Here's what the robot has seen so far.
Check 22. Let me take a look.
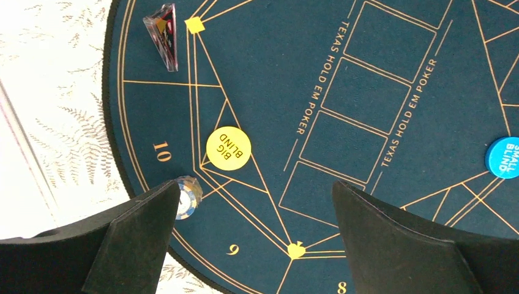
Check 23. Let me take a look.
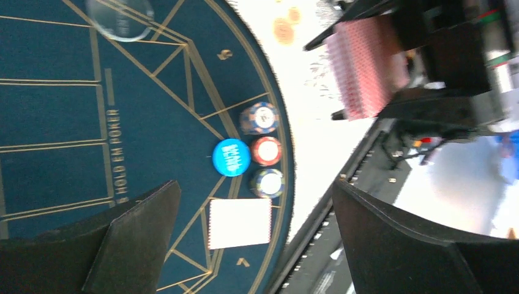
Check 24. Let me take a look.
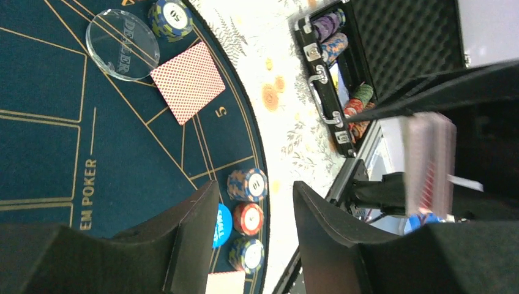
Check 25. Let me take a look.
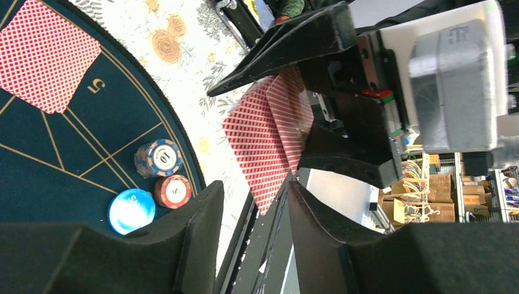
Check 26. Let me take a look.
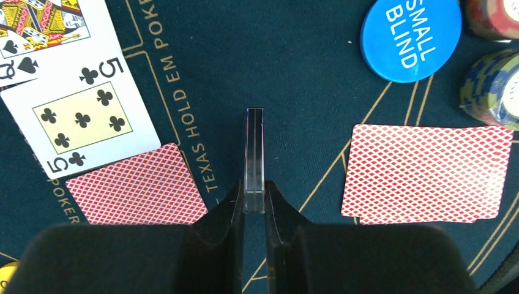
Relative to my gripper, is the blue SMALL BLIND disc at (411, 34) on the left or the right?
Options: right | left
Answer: right
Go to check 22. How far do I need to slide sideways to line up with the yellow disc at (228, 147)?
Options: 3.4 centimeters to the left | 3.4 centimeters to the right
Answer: 3.4 centimeters to the left
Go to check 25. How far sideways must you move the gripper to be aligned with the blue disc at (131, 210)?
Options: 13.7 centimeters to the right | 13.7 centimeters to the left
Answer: 13.7 centimeters to the left
